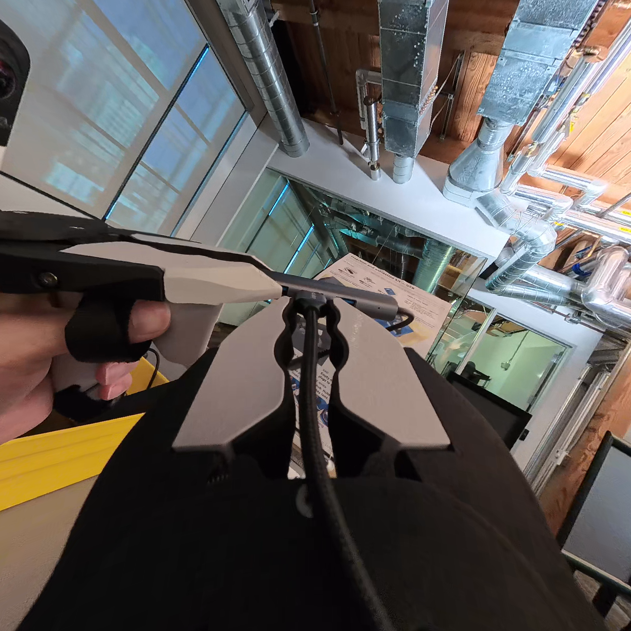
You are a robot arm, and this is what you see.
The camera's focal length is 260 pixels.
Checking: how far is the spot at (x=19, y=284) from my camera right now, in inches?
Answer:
3.8 inches
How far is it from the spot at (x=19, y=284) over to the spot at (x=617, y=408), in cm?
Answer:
330.8 centimeters
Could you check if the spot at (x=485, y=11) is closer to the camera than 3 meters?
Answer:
yep
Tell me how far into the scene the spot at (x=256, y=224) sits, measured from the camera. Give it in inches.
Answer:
175.3 inches
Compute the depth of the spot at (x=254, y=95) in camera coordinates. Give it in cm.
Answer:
314.5 centimeters
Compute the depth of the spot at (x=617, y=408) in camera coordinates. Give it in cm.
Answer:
211.0 centimeters
